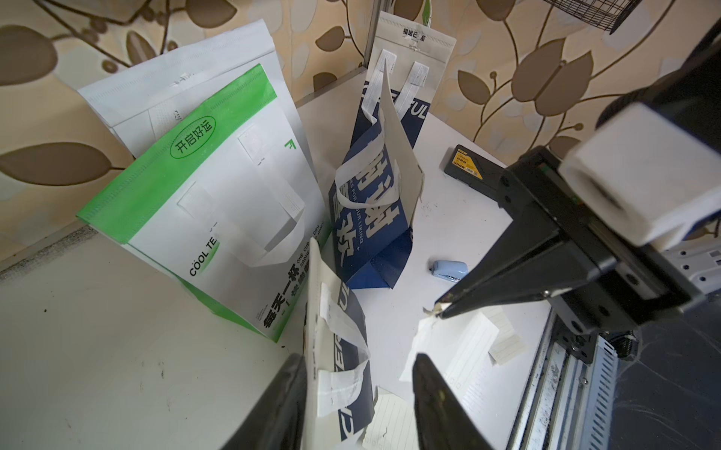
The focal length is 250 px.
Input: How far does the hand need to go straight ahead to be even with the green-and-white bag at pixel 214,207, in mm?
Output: 161 millimeters more.
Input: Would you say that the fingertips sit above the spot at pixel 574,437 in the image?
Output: Yes.
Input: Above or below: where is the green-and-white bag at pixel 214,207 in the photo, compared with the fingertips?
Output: In the photo, the green-and-white bag at pixel 214,207 is above the fingertips.
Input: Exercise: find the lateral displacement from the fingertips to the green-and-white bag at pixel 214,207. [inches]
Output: About 5.5 inches to the left.
